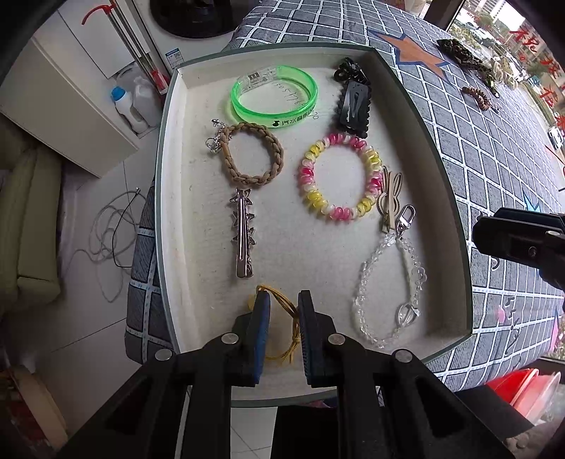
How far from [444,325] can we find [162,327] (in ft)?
0.767

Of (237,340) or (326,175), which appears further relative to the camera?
(326,175)

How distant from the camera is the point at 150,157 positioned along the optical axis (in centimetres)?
77.5

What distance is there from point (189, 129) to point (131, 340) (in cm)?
19.9

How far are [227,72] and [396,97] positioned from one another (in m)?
0.171

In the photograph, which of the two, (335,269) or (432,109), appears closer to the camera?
(335,269)

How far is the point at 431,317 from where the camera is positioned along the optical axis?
0.145 m

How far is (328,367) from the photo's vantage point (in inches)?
2.69

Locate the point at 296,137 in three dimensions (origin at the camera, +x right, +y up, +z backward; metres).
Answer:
(0.009, 0.085, -0.164)

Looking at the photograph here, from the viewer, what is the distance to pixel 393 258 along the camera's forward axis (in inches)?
5.96

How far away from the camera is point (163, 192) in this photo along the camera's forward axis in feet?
0.440

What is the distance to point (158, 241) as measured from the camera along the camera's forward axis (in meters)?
0.124

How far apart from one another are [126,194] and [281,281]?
93.7cm

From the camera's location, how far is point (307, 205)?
6.14 inches

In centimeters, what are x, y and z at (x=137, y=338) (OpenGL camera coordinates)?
(-12.7, -8.4, -14.3)

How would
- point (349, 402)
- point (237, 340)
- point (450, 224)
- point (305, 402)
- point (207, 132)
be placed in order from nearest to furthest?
point (349, 402), point (237, 340), point (305, 402), point (450, 224), point (207, 132)

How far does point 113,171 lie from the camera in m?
0.766
